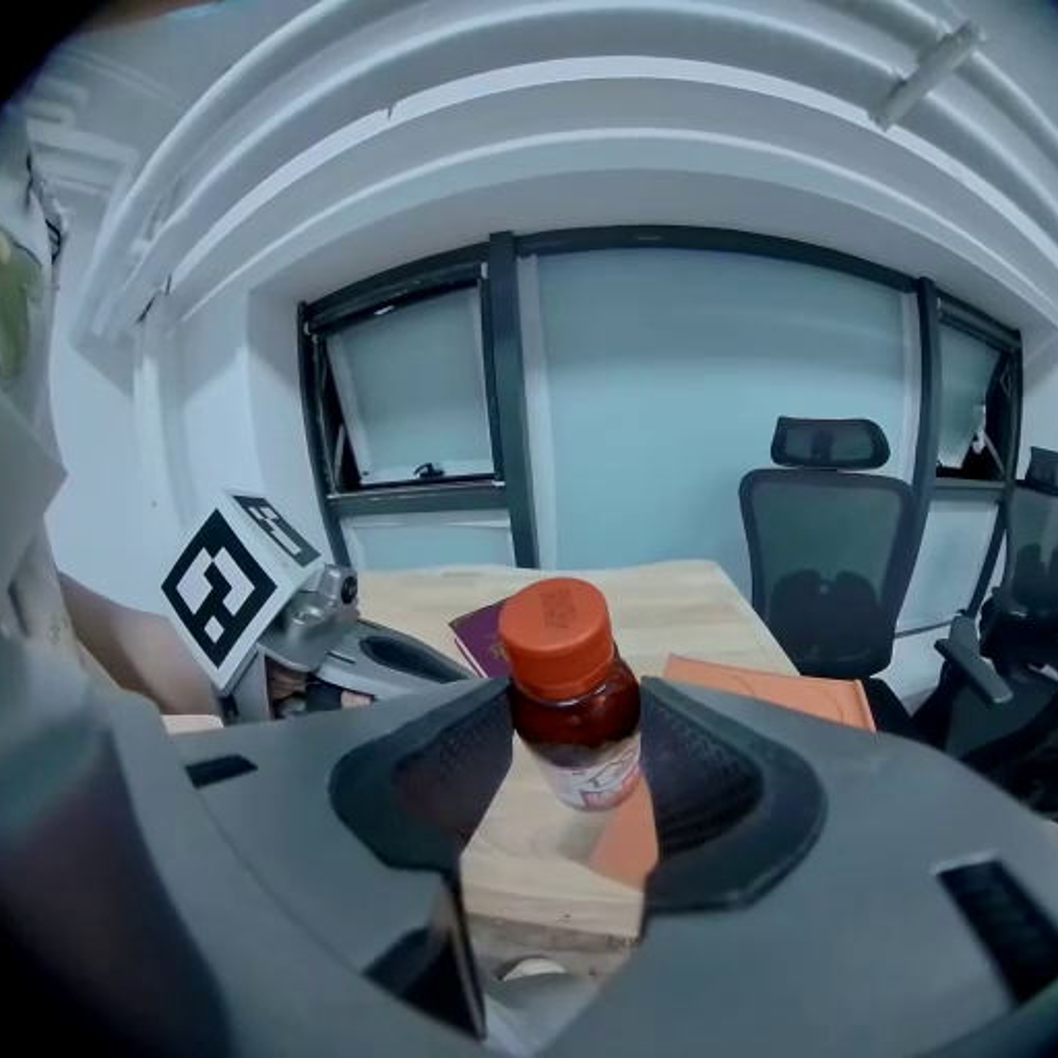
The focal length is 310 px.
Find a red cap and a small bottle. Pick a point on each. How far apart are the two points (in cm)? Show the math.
Red cap: pixel (556, 633), depth ~ 8.9 cm
Small bottle: pixel (575, 695), depth ~ 9.4 cm
Offset across the image ~ 2.4 cm
Depth offset = 9.4 - 8.9 = 0.5 cm
Distance = sqrt(offset across the image**2 + depth offset**2) = sqrt(2.4**2 + 0.5**2) = 2.5 cm
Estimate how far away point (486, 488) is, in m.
1.10
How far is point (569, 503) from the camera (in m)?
1.18
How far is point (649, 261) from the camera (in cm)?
87.4
